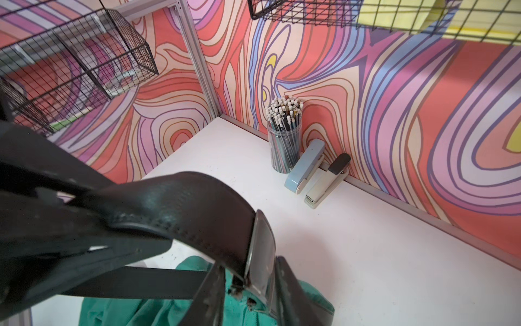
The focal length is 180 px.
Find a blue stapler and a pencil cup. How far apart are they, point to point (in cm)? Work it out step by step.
Blue stapler: at (302, 171), depth ≈ 46.9 cm
Pencil cup: at (285, 140), depth ≈ 44.7 cm
Offset across the image ≈ 8.7 cm
Depth offset = 46.9 − 44.7 = 2.2 cm
Distance = √(offset across the image² + depth offset²) = √(8.7² + 2.2²) = 9.0 cm
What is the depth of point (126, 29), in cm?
45.0
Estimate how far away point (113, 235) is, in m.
0.085
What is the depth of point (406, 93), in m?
0.325
